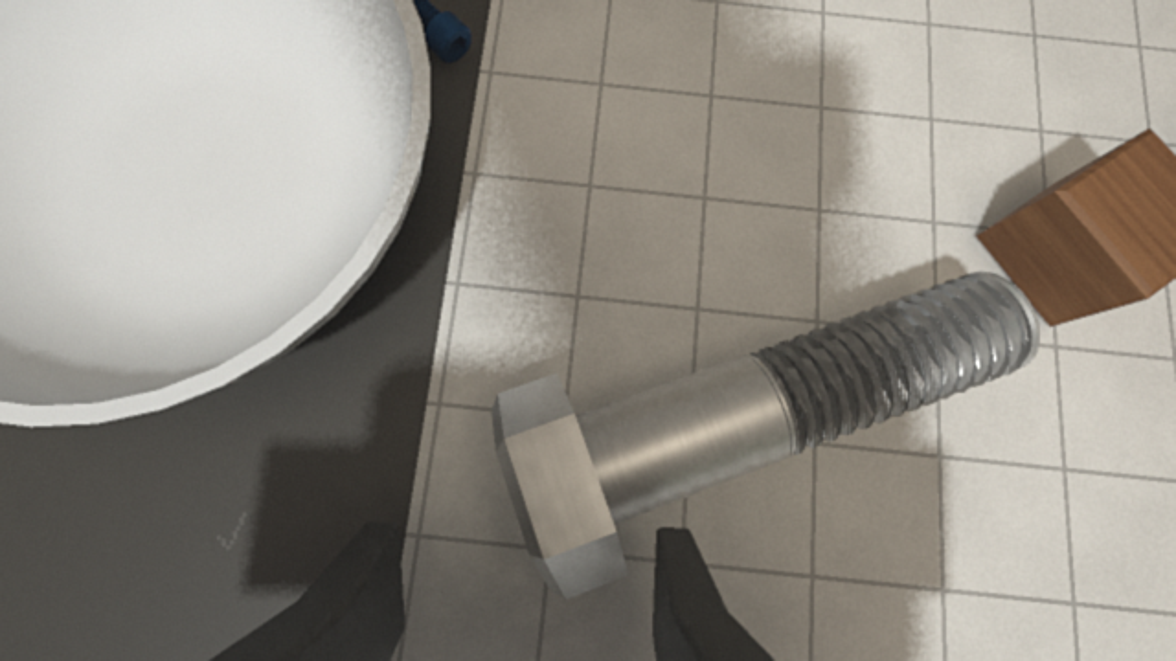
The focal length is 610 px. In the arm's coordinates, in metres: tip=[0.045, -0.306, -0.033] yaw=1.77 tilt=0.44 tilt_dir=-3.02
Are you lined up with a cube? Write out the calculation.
Cube: pixel (1094, 234)
Going straight down, the gripper lands at: (535, 561)
Offset right in the picture ≈ 0.099 m
Offset up in the picture ≈ 0.060 m
Picture right, in the arm's axes = (cos(yaw), sin(yaw)) = (cos(1.77), sin(1.77)) = (-0.198, 0.980)
Picture up, in the arm's axes = (-sin(yaw), cos(yaw)) = (-0.980, -0.198)
Move = offset right * picture right + offset up * picture up = 0.099 * (-0.198, 0.980) + 0.060 * (-0.980, -0.198) = (-0.078, 0.085) m
Target = tip + move = (0.045, -0.306) + (-0.078, 0.085) = (-0.033, -0.221) m
Distance to move = sqrt((-0.078)^2 + 0.085^2) = 0.115 m
Lined up (within 0.02 m)? 0.115 >= 0.02, so no
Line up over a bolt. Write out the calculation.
Bolt: pixel (741, 417)
Going straight down, the gripper lands at: (535, 561)
Offset right in the picture ≈ 0.034 m
Offset up in the picture ≈ 0.026 m
Picture right, in the arm's axes = (cos(yaw), sin(yaw)) = (cos(1.77), sin(1.77)) = (-0.198, 0.980)
Picture up, in the arm's axes = (-sin(yaw), cos(yaw)) = (-0.980, -0.198)
Move = offset right * picture right + offset up * picture up = 0.034 * (-0.198, 0.980) + 0.026 * (-0.980, -0.198) = (-0.032, 0.028) m
Target = tip + move = (0.045, -0.306) + (-0.032, 0.028) = (0.013, -0.278) m
Distance to move = sqrt((-0.032)^2 + 0.028^2) = 0.043 m
Lined up already (within 0.02 m)? 0.043 >= 0.02, so no
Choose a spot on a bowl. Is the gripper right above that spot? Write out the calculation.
Bowl: pixel (192, 188)
Going straight down, the gripper lands at: (535, 561)
Offset right in the picture ≈ -0.073 m
Offset up in the picture ≈ 0.073 m
Picture right, in the arm's axes = (cos(yaw), sin(yaw)) = (cos(1.77), sin(1.77)) = (-0.198, 0.980)
Picture up, in the arm's axes = (-sin(yaw), cos(yaw)) = (-0.980, -0.198)
Move = offset right * picture right + offset up * picture up = -0.073 * (-0.198, 0.980) + 0.073 * (-0.980, -0.198) = (-0.057, -0.086) m
Target = tip + move = (0.045, -0.306) + (-0.057, -0.086) = (-0.012, -0.392) m
Distance to move = sqrt((-0.057)^2 + (-0.086)^2) = 0.103 m
Lined up (within 0.02 m)? 0.103 >= 0.02, so no
